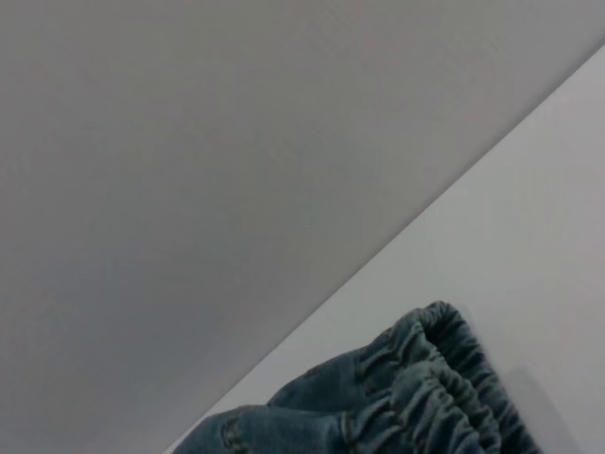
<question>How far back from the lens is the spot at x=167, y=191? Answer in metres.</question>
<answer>0.326 m</answer>
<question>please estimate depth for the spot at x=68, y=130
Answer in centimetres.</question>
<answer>30.0 cm</answer>
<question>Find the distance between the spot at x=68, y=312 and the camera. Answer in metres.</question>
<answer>0.357 m</answer>
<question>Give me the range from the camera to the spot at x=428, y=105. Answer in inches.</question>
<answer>12.8 in</answer>
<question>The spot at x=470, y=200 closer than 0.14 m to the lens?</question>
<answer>no</answer>
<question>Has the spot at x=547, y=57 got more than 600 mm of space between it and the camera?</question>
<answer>no</answer>
